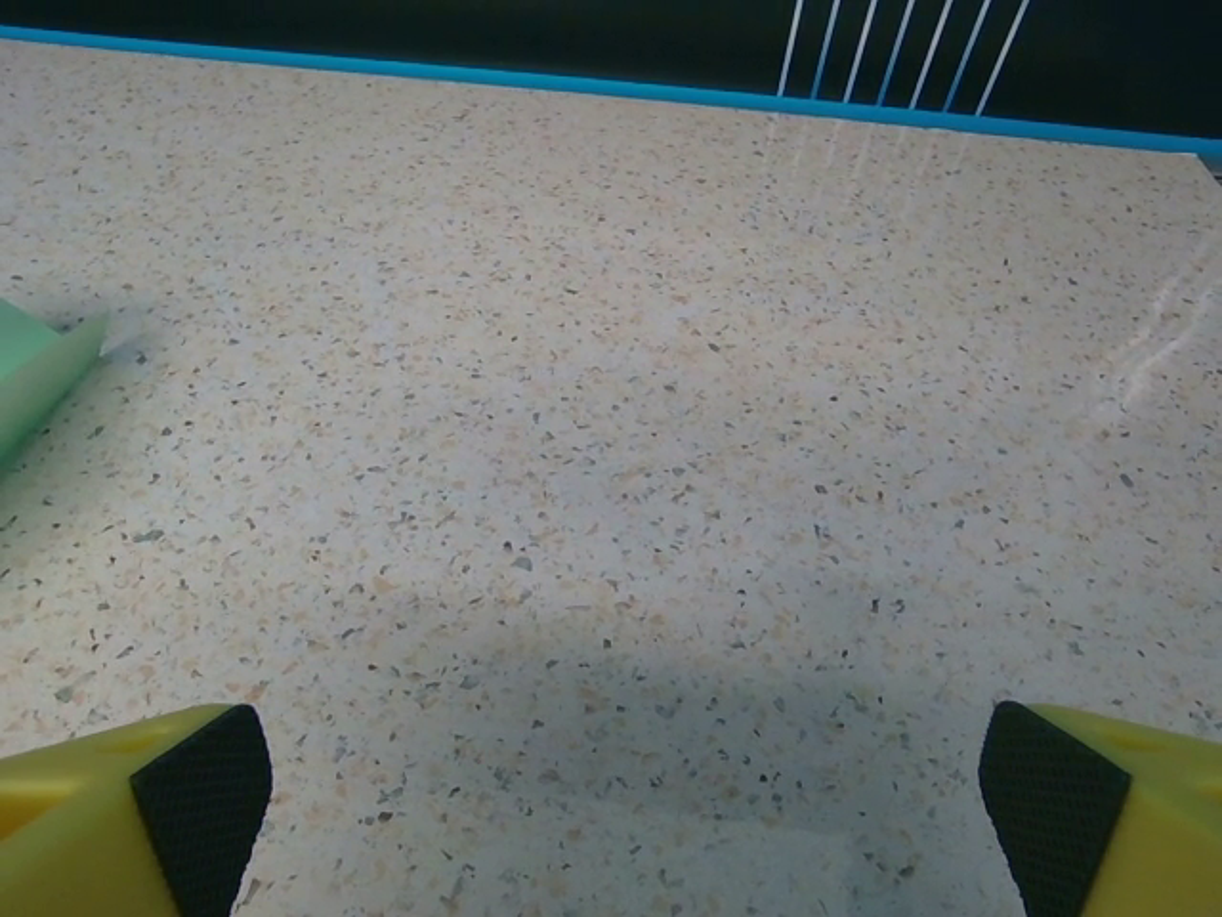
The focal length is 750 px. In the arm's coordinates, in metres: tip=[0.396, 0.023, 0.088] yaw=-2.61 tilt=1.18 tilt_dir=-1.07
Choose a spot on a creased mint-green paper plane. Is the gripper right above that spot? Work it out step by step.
Creased mint-green paper plane: pixel (44, 362)
Spot straight below the gripper: (599, 888)
Error right in the image: about -0.164 m
Error up in the image: about 0.130 m
Image right, in the arm's axes = (cos(yaw), sin(yaw)) = (cos(-2.61), sin(-2.61)) = (-0.862, -0.507)
Image up, in the arm's axes = (-sin(yaw), cos(yaw)) = (0.507, -0.862)
Move = error right * image right + error up * image up = -0.164 * (-0.862, -0.507) + 0.130 * (0.507, -0.862) = (0.207, -0.029) m
Goal = tip + move = (0.396, 0.023) + (0.207, -0.029) = (0.603, -0.006) m
Distance to move = sqrt(0.207^2 + (-0.029)^2) = 0.209 m
Lined up (within 0.02 m)? 0.209 >= 0.02, so no
